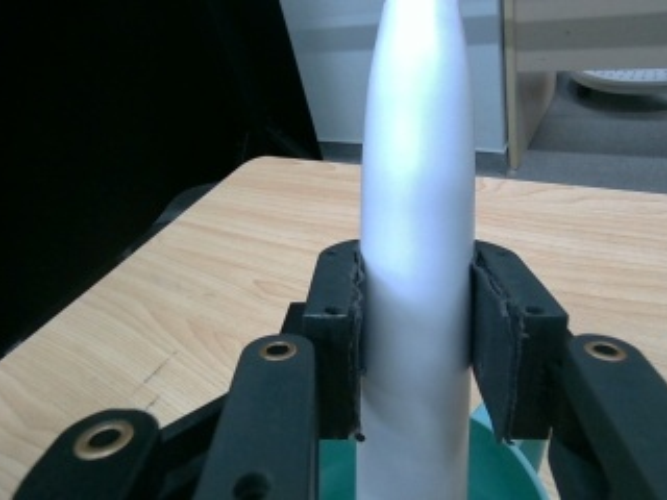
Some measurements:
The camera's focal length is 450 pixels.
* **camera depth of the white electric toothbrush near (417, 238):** 3.4 in
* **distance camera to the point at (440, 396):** 3.5 in
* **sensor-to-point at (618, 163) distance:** 49.9 in
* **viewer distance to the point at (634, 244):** 11.6 in
